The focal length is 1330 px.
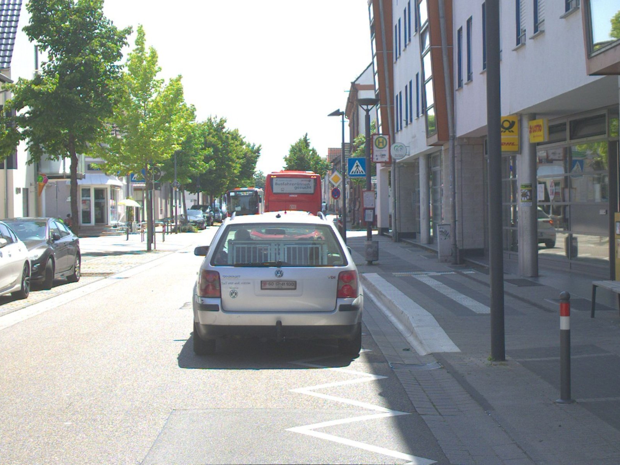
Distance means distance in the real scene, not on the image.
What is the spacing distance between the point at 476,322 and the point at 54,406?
7.13 m

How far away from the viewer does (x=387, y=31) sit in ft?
175

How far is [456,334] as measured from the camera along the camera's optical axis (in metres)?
15.4

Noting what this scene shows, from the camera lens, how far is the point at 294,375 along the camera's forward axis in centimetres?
1210

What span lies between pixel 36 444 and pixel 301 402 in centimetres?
244

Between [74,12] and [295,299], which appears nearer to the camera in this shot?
[295,299]

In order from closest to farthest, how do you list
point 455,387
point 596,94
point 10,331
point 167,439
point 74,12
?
point 167,439 < point 455,387 < point 10,331 < point 596,94 < point 74,12

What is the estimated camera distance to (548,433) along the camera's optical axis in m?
9.09

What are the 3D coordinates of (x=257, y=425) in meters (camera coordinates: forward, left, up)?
(9.22, 0.37, -1.33)

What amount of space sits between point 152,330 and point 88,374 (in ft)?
14.1

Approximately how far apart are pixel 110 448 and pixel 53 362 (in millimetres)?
5055

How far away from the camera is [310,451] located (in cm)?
840

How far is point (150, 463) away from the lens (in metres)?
8.00

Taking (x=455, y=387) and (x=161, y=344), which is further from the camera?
(x=161, y=344)

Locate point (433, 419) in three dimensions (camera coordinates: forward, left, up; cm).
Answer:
(990, -92, -138)

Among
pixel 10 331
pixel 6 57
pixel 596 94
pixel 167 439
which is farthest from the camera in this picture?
pixel 6 57

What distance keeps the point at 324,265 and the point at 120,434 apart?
440 cm

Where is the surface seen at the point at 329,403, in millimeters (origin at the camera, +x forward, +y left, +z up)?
(10491, -156, -1340)

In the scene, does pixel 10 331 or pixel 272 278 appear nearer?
pixel 272 278

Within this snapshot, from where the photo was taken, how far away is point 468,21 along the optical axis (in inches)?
1306

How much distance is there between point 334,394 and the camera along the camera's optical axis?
11.1m

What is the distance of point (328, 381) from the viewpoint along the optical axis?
1169 cm

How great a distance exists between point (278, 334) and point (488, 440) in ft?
12.9
